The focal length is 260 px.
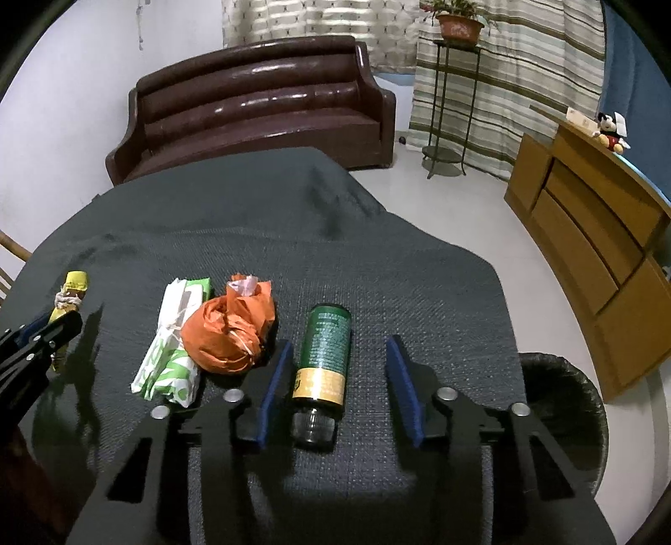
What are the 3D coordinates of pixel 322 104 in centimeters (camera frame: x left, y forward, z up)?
(12.4, 148.0, 123.9)

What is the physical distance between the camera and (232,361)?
0.357 ft

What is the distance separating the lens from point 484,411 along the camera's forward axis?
64mm

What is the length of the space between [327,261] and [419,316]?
0.074m

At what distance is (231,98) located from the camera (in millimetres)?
1380

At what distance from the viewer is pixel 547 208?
915 millimetres

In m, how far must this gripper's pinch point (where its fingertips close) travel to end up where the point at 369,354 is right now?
0.016

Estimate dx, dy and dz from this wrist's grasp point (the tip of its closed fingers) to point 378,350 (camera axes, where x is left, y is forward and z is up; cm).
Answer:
(-1.9, 0.6, 0.0)

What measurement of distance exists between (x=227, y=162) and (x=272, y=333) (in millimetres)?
336

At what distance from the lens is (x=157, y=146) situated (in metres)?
1.327

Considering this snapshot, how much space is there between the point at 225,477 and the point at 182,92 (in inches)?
84.15

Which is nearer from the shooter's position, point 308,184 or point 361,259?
point 361,259

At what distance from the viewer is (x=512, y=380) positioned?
11.5cm

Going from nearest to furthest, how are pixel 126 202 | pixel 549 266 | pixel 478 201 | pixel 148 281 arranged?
pixel 148 281, pixel 126 202, pixel 549 266, pixel 478 201

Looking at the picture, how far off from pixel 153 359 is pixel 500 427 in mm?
152

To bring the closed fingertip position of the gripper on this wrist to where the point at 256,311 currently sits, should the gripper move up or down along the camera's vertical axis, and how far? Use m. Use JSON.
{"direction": "up", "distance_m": 0.023}

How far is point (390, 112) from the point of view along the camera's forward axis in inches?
49.55

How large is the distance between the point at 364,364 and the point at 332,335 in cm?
2.6

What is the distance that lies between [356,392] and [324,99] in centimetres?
188.7

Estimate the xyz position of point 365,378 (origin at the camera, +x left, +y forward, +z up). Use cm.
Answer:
(-1.3, 12.5, -4.9)

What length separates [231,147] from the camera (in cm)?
121.2

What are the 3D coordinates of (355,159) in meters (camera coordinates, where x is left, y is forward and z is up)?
(-0.094, 1.454, 0.756)

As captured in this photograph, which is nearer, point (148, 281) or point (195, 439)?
point (195, 439)

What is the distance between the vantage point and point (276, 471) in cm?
9.4

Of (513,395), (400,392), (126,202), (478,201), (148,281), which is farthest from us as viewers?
(478,201)

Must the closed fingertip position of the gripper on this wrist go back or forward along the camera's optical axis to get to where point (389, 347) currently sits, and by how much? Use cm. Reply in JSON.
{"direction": "back", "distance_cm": 1.9}
